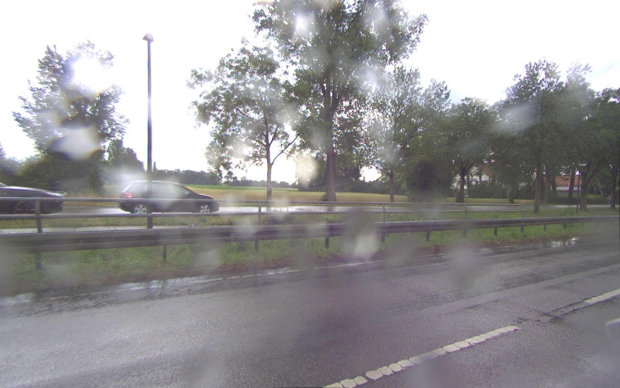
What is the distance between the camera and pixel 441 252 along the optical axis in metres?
9.17

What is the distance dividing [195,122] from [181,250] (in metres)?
18.2

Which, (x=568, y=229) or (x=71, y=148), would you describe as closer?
(x=71, y=148)

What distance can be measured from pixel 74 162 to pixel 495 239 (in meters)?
11.8

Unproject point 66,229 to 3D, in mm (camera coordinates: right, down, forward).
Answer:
(-1567, 202, 2027)

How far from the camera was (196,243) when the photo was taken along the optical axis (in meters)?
7.88

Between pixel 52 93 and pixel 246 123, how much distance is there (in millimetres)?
21142

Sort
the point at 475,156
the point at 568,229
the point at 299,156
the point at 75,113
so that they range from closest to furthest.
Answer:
1. the point at 75,113
2. the point at 568,229
3. the point at 299,156
4. the point at 475,156

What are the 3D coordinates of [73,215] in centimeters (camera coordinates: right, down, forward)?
(-154, 12, 204)

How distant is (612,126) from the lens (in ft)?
108

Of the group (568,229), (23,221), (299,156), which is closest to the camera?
(23,221)

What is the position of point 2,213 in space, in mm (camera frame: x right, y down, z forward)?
(-1820, 94, 1868)

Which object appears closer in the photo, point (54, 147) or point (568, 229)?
point (54, 147)

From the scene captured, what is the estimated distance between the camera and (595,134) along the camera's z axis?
31.5 meters

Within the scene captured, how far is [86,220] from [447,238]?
10225mm

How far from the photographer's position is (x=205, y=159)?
2175 cm

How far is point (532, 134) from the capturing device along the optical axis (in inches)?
1071

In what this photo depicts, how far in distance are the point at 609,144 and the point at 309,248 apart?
40.7 metres

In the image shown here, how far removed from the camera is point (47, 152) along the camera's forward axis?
198cm

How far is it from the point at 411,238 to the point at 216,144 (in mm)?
15673

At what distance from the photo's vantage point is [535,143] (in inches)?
1028

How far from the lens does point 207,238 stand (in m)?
6.57

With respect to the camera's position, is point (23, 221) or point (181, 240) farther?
point (181, 240)
